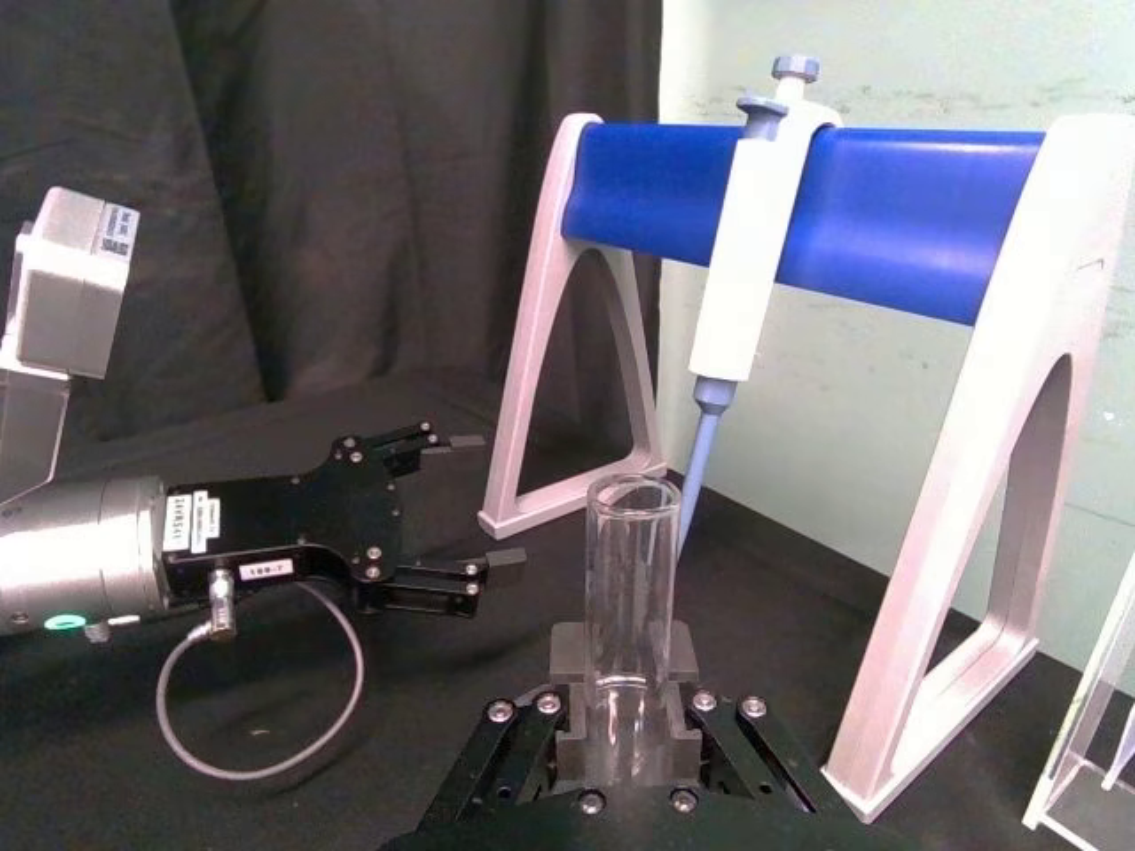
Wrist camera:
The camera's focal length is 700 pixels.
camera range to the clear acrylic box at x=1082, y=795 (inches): 11.9
